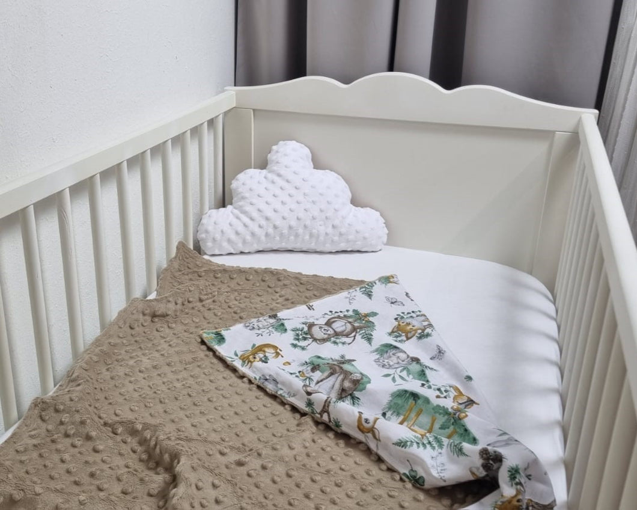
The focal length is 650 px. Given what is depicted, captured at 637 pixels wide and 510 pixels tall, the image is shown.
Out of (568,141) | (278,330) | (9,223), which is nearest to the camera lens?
(9,223)

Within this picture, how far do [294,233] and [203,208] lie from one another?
0.74 ft

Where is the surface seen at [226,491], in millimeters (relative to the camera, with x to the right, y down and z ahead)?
(-109, 281, 775)

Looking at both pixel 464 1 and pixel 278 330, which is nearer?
pixel 278 330

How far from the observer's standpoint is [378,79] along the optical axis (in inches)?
55.8

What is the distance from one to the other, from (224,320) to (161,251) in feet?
0.91

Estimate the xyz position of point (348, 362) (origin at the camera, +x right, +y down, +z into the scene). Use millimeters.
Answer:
(47, 165, 1005)

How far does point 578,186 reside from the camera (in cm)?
125

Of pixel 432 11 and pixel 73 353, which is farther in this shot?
pixel 432 11

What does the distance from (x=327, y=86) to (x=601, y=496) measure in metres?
1.07

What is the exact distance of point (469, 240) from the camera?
147cm

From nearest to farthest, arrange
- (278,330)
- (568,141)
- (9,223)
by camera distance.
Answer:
(9,223) < (278,330) < (568,141)

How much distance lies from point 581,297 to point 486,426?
24cm

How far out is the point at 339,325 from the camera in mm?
1121

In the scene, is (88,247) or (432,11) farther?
(432,11)

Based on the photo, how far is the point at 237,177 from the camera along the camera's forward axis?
4.76ft

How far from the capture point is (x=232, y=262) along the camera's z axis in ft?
4.50

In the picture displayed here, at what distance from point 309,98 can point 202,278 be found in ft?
1.61

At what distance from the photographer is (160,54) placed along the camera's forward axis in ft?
4.13

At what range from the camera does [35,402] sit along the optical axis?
35.1 inches

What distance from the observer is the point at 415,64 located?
145cm

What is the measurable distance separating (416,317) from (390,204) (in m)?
0.43

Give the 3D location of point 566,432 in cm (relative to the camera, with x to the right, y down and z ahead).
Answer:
(34, 24, 89)
